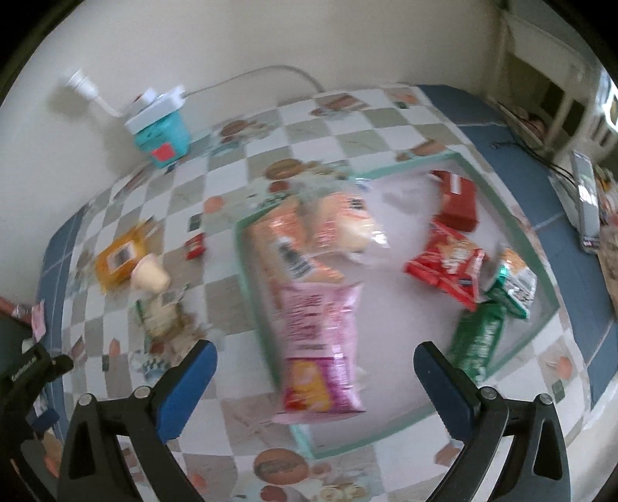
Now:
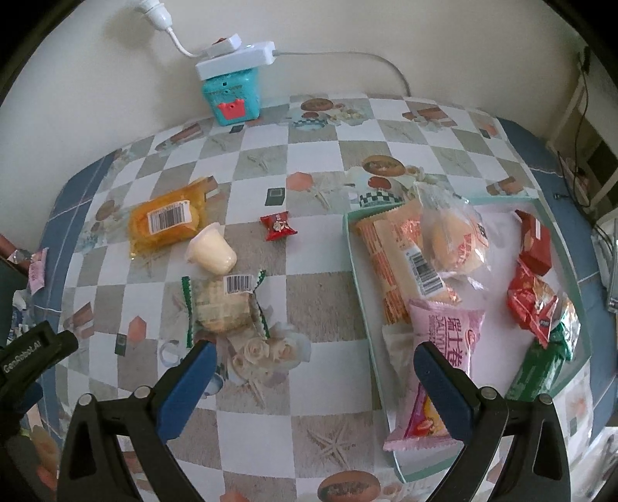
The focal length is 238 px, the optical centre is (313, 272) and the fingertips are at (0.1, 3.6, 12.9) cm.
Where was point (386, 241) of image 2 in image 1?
[261, 239]
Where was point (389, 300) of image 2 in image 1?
[272, 289]
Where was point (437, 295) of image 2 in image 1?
[310, 276]
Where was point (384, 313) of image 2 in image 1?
[272, 301]
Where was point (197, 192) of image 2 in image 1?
[141, 232]
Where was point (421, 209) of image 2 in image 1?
[298, 201]
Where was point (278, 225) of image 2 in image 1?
[192, 246]
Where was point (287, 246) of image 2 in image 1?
[205, 261]
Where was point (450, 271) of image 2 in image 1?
[320, 252]
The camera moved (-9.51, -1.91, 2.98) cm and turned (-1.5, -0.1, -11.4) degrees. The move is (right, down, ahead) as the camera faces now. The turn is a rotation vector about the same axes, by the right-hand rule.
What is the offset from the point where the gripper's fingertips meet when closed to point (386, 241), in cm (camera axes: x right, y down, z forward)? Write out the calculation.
Same point in image 1: (261, 239)
Lens distortion: small
Corrected for the turn = (261, 239) rotated by (1.5, 0.1, 11.4) degrees = (269, 223)
Parallax in x = 269 − 386 = -117 px
Pixels from centre = 269 − 313 = -44 px
Depth = (focal length × move right − pixels from centre × move ahead) / parallax = (238 × (-9.51) − (-44) × 2.98) / (-117) = (-2263.38 − (-131.12)) / (-117) = -2132.26 / (-117) = 18.2 cm
Right of the camera ≈ 5.8 cm
Down from the camera ≈ -2.5 cm
From the fingertips = (right, down, depth) − fingertips = (5.8, -2.5, 18.2) − (0.1, 3.6, 12.9) = (5.7, -6.1, 5.3) cm
Between the fingers? no
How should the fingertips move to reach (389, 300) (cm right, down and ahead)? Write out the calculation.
Same point in image 1: (272, 289)
Lens distortion: small
Corrected for the turn = (272, 289) rotated by (1.5, 0.1, 11.4) degrees = (271, 274)
Parallax in x = 271 − 389 = -118 px
Pixels from centre = 271 − 313 = -42 px
Depth = (focal length × move right − pixels from centre × move ahead) / parallax = (238 × (-9.51) − (-42) × 2.98) / (-118) = (-2263.38 − (-125.16)) / (-118) = -2138.22 / (-118) = 18.1 cm
Right of the camera ≈ 6.0 cm
Down from the camera ≈ 2.2 cm
From the fingertips = (right, down, depth) − fingertips = (6.0, 2.2, 18.1) − (0.1, 3.6, 12.9) = (5.9, -1.4, 5.2) cm
Between the fingers? no
